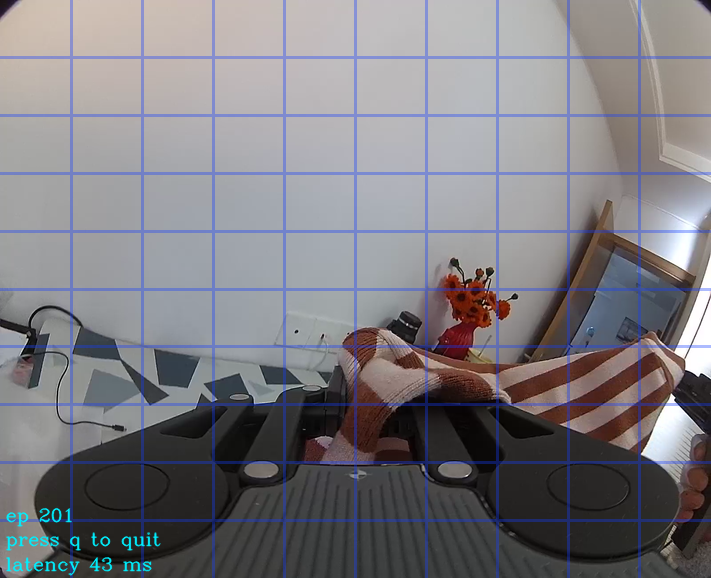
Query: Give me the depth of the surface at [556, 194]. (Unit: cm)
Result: 125 cm
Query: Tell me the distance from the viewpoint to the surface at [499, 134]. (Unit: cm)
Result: 92 cm
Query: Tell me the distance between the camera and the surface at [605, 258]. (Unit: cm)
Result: 186 cm
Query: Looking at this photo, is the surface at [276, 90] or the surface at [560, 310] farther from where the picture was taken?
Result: the surface at [560, 310]
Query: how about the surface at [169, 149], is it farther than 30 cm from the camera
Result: yep
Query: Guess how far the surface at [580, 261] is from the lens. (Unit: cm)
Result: 171 cm
